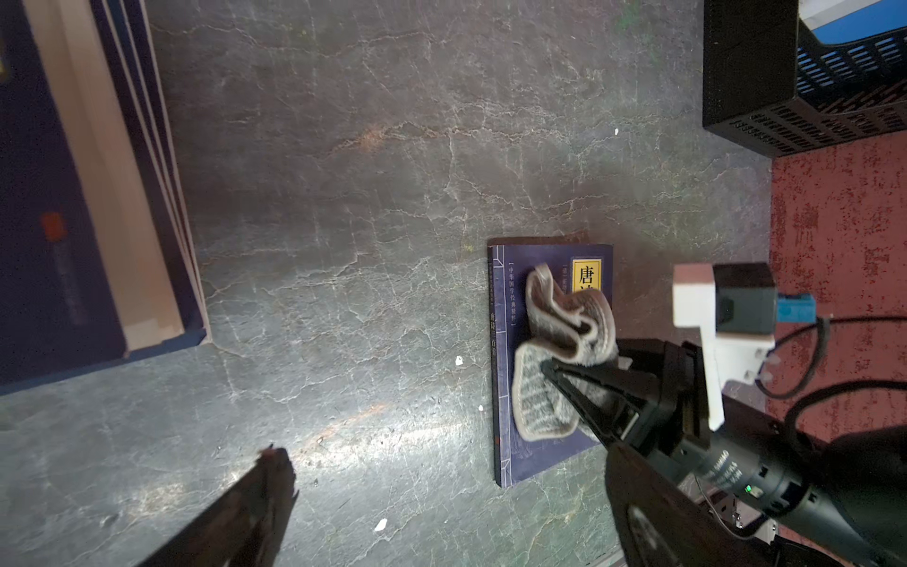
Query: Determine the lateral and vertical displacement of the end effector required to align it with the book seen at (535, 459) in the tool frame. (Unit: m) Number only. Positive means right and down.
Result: [0.07, 0.16]
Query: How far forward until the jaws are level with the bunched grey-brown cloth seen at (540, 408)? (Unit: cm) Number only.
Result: 14
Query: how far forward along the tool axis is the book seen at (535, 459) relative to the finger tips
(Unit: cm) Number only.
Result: 12
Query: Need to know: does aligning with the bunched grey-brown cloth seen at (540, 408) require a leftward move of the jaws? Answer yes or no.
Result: No
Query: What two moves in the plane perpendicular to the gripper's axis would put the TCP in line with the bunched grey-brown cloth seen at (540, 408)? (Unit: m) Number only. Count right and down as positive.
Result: [0.08, 0.13]
